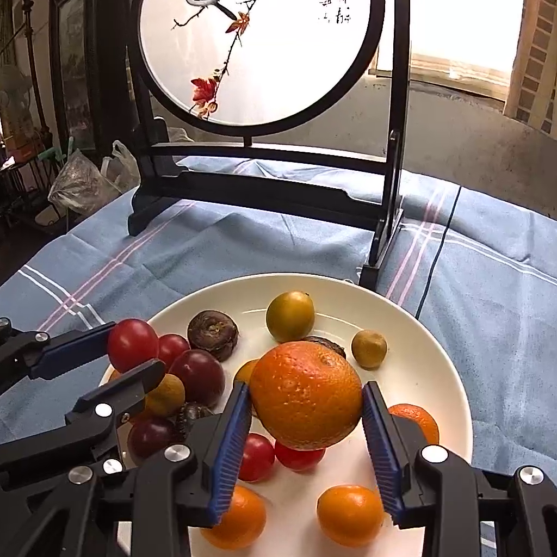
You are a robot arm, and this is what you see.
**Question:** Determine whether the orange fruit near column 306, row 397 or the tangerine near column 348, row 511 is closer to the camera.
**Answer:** orange fruit

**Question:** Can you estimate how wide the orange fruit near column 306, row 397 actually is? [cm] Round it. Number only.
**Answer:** 4

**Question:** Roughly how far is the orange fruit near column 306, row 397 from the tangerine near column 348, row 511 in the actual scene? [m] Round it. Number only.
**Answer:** 0.09

